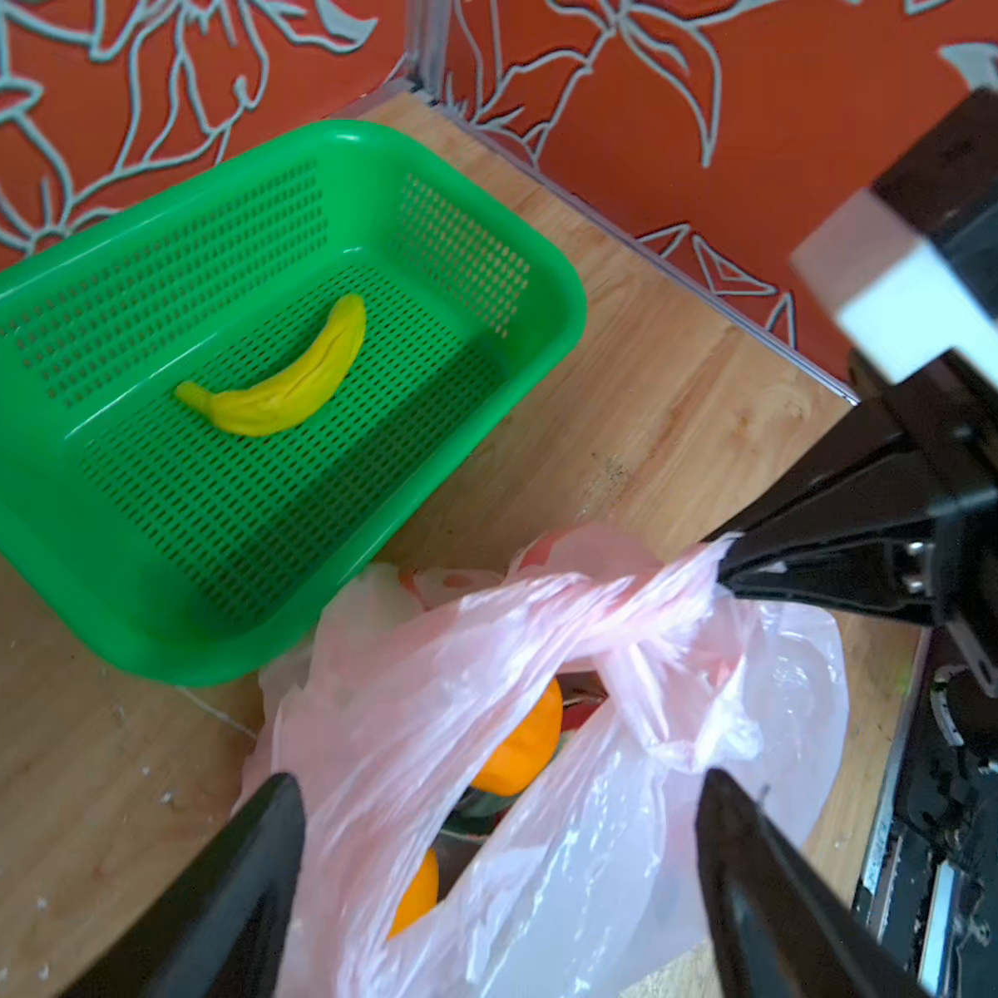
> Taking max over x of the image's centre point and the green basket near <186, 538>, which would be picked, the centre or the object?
the centre
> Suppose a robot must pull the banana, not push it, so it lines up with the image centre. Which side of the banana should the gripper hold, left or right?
right
